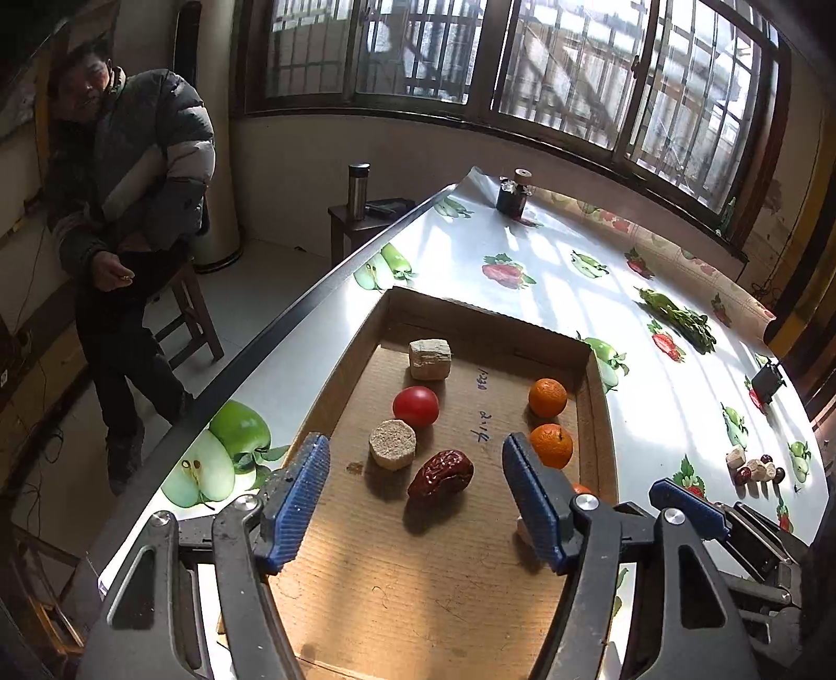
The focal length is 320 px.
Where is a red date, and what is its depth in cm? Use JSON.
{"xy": [448, 471], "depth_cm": 18.2}
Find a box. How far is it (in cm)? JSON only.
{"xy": [390, 591], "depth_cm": 14.9}
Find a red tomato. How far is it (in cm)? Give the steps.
Position in the image: (416, 405)
Edges: (392, 406), (439, 406)
Apparent span = 439 - 392 = 47 px
True span: about 3.2 cm
Distance = focal length * true span / apparent span = 320 * 3.2 / 47 = 21.8 cm
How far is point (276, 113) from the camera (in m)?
1.179
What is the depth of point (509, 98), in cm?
99.9
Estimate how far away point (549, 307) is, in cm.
36.9
